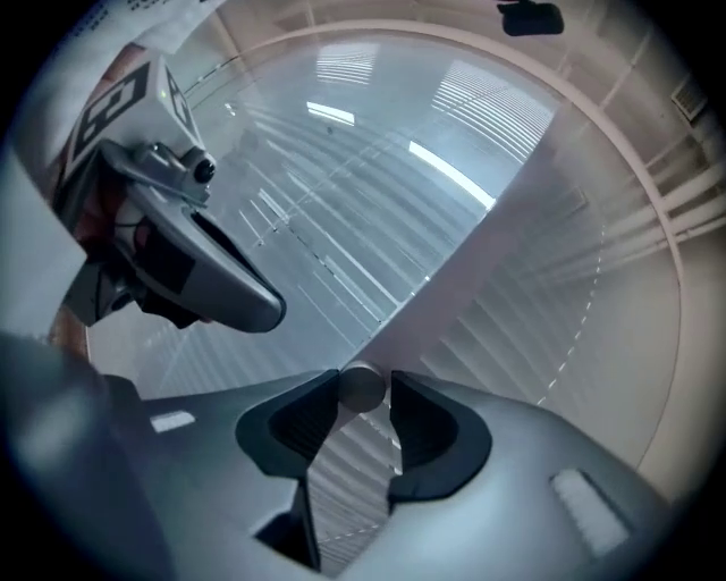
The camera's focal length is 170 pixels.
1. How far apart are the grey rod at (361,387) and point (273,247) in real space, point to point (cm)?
15.9 cm
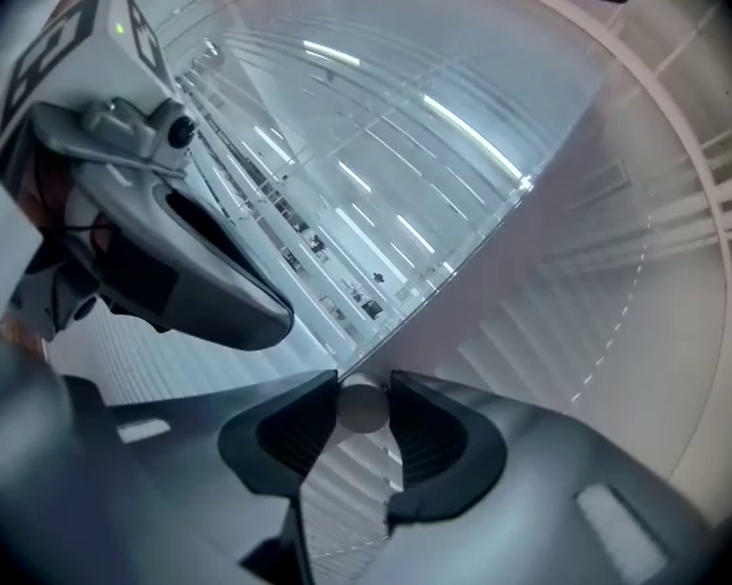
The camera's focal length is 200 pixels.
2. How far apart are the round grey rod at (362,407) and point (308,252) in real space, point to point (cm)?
11.1 cm
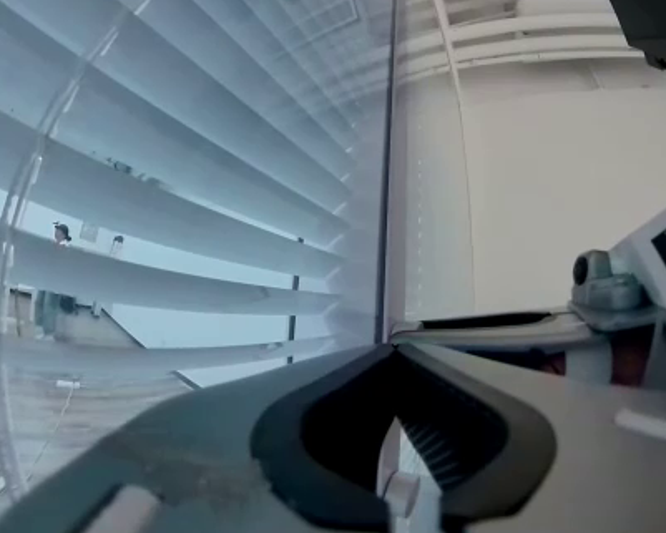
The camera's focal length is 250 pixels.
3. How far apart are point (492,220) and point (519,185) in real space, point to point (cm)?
30.8 cm
